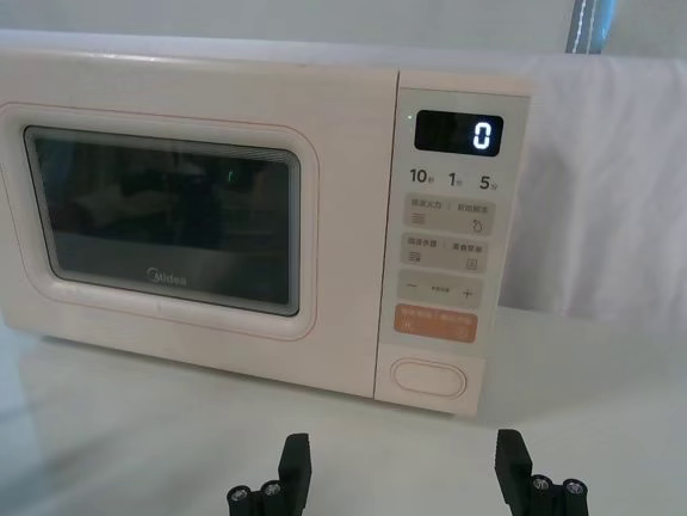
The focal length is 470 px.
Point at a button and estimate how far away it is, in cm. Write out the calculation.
Location: (428, 378)
Opposite edges: (392, 372), (465, 384)
Apparent span = √((465 - 392)² + (384 - 372)²) = 74 px
Actual span ≈ 5.5 cm
Distance from the camera = focal length · actual span / apparent span = 470 · 5.5 / 74 = 34.9 cm
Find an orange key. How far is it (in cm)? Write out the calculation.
Location: (435, 324)
Opposite edges: (395, 316), (476, 329)
Apparent span = √((476 - 395)² + (329 - 316)²) = 82 px
Actual span ≈ 5.8 cm
Distance from the camera = focal length · actual span / apparent span = 470 · 5.8 / 82 = 33.2 cm
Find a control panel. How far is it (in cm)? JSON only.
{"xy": [447, 239], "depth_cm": 31.2}
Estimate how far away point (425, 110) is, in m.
0.286
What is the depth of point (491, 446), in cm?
35.4
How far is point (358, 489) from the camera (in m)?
0.306
